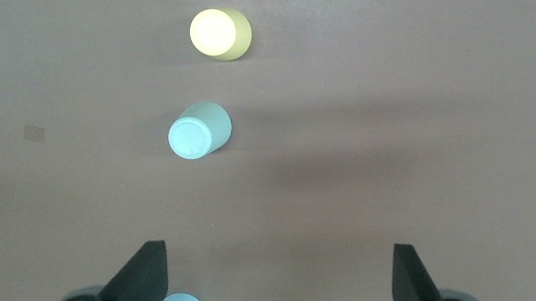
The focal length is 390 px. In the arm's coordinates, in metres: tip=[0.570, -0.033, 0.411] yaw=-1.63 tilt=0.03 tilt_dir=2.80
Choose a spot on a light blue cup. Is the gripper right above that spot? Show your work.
Light blue cup: at (201, 130)
Spot straight below the gripper: (301, 112)
Error right in the image ≈ -0.126 m
Error up in the image ≈ -0.008 m
Image right, in the arm's axes = (cos(yaw), sin(yaw)) = (cos(-1.63), sin(-1.63)) = (-0.059, -0.998)
Image up, in the arm's axes = (-sin(yaw), cos(yaw)) = (0.998, -0.059)
Move = error right * image right + error up * image up = -0.126 * (-0.059, -0.998) + (-0.008) * (0.998, -0.059) = (-0.001, 0.126) m
Goal = tip + move = (0.570, -0.033) + (-0.001, 0.126) = (0.569, 0.093) m
Length of the move = sqrt((-0.001)^2 + 0.126^2) = 0.126 m
Lined up (within 0.02 m)? 0.126 >= 0.02, so no
